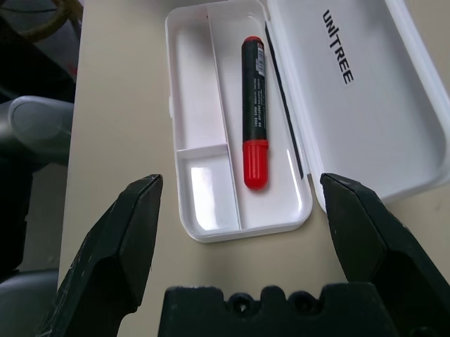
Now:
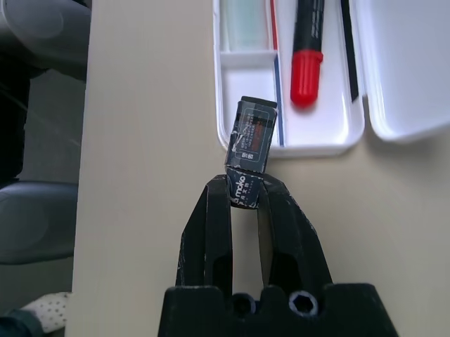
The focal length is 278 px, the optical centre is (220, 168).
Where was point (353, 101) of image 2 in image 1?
[301, 178]
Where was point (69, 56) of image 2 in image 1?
[66, 150]
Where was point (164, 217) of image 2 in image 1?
hidden
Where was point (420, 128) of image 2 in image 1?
hidden
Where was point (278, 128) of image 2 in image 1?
[236, 213]
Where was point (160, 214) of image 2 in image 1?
hidden
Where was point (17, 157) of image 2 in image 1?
[19, 249]
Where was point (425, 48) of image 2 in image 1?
[343, 135]
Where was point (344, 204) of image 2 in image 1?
[307, 278]
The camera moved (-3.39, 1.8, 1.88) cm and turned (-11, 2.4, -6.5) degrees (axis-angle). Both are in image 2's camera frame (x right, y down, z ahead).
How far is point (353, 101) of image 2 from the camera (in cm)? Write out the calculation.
Same point in image 1: (301, 178)
Lens distortion: small
With the camera's turn undone = (301, 178) rotated by (11, -2.4, 6.5) degrees = (291, 133)
Disparity in x = 291 - 353 = -62 px
Pixels from centre = 291 - 220 = 71 px
Depth = (focal length * move right - pixels from centre * move ahead) / disparity = (278 * (-3.39) - 71 * 1.88) / (-62) = (-942.42 - 133.48) / (-62) = -1075.9 / (-62) = 17.4 cm
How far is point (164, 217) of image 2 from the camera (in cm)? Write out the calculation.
Same point in image 1: hidden, so can't triangulate
Depth by eye ~ 16.3 cm
